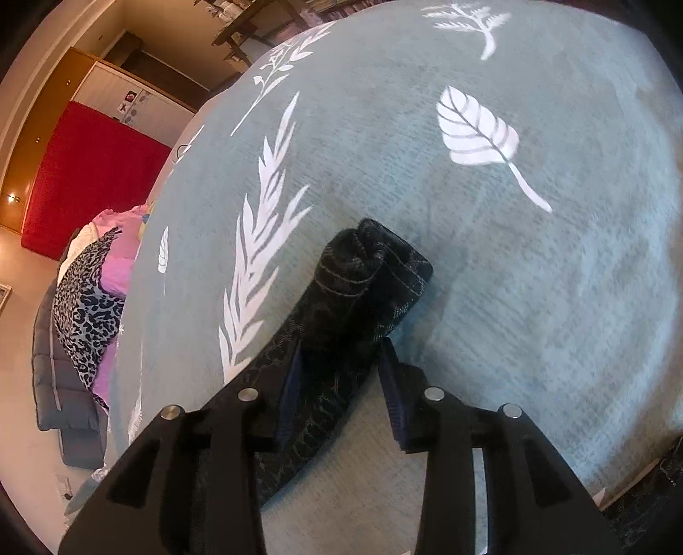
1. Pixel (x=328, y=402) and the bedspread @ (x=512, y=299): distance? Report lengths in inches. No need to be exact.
4 inches.
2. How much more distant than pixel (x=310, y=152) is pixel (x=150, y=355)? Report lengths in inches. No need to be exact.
5 inches.
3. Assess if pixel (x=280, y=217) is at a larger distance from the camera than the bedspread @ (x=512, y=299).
Yes.
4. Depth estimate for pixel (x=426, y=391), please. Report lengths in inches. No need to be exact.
3 inches.
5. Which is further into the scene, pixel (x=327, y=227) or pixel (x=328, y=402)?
Pixel (x=327, y=227).
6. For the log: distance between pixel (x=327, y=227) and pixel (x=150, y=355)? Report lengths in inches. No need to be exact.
14 inches.
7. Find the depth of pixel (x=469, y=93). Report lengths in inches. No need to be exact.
5 inches.
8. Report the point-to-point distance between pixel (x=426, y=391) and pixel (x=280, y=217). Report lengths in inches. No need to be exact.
7 inches.
